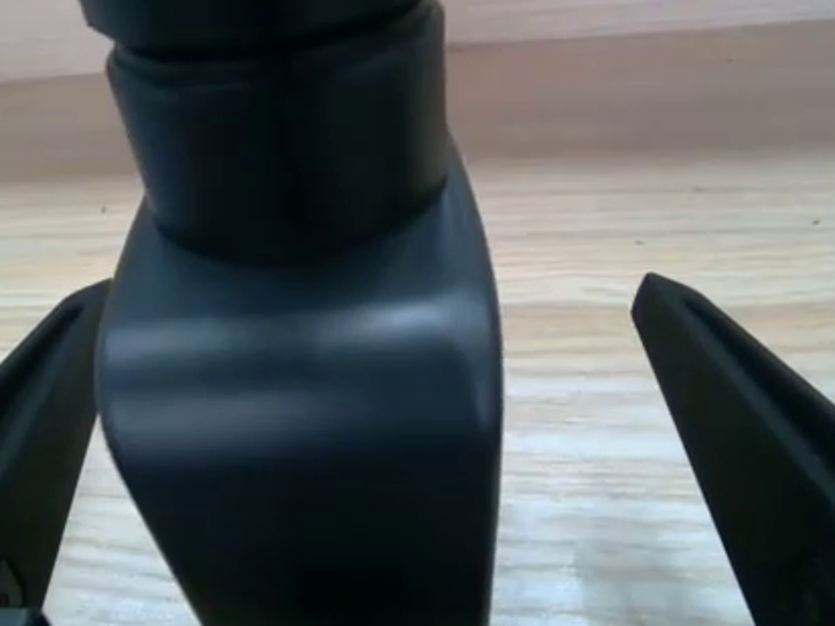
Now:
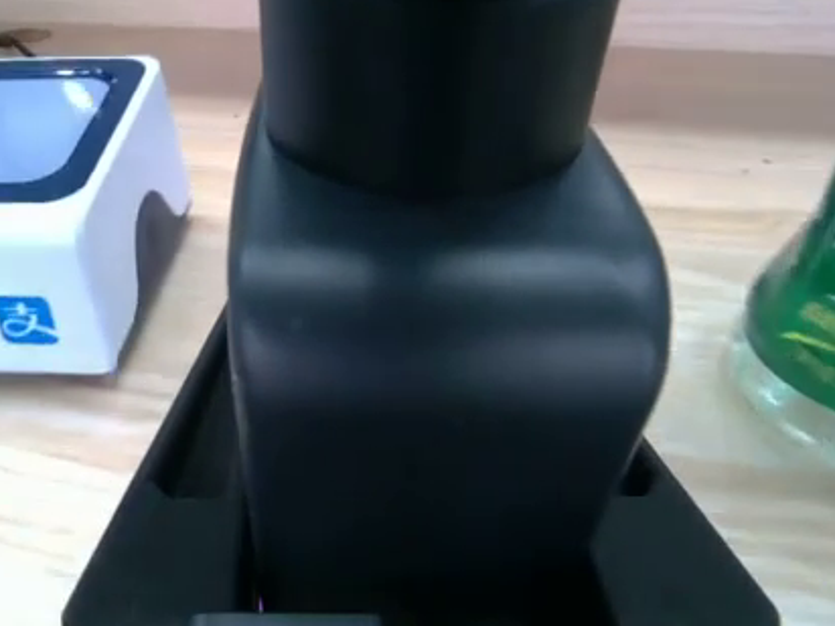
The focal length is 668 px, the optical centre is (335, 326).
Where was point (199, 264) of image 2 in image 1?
hidden
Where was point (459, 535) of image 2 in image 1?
on the gripper
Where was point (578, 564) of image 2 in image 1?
on the gripper
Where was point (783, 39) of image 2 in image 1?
[816, 6]
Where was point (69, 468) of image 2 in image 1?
out of view
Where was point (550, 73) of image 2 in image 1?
on the gripper
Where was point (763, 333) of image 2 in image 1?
out of view
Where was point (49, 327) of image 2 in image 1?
out of view
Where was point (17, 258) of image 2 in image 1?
out of view
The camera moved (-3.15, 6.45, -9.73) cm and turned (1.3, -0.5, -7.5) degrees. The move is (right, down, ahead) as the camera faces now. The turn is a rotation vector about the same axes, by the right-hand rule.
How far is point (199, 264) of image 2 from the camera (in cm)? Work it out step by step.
Same point in image 1: hidden, so can't triangulate
Depth ≈ 26.4 cm
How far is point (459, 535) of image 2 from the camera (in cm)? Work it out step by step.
Same point in image 1: it moves with the camera, so can't triangulate
Depth ≈ 6.7 cm
